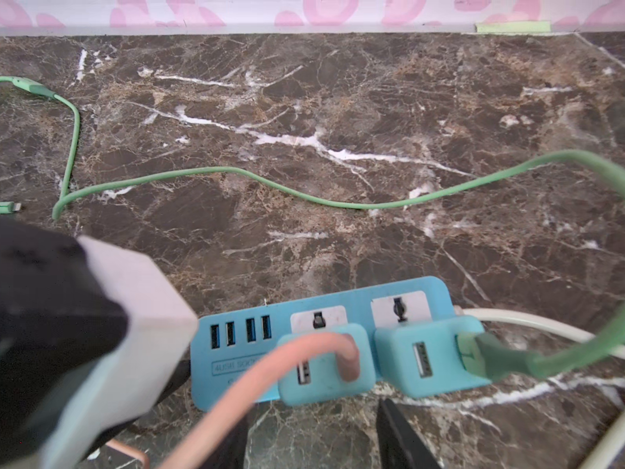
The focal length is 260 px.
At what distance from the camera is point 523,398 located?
0.170 meters

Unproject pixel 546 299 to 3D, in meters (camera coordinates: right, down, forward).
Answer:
(0.165, 0.043, 0.187)

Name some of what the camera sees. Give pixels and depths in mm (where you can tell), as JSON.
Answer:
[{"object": "salmon-pink cable plug", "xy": [347, 357]}, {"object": "green cable plug", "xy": [482, 357]}, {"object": "pale-blue cube charger", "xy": [324, 366], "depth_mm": 107}]

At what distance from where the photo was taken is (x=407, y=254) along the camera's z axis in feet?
0.655

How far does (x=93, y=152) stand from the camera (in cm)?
23.6

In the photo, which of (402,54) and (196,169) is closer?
(196,169)

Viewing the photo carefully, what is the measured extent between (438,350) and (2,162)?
0.375 meters

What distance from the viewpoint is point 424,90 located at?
0.802ft

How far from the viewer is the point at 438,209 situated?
209 millimetres

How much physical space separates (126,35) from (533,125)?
0.410 m

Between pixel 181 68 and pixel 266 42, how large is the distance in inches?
3.52

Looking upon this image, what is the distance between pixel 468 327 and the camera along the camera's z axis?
0.111 metres

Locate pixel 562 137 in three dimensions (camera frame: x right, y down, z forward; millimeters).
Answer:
(213, -77, 225)

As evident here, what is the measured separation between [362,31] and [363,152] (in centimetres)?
14.4

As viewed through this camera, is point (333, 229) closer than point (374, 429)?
No

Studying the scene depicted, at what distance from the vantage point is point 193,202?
0.716 ft

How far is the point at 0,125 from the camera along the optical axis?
0.817 ft
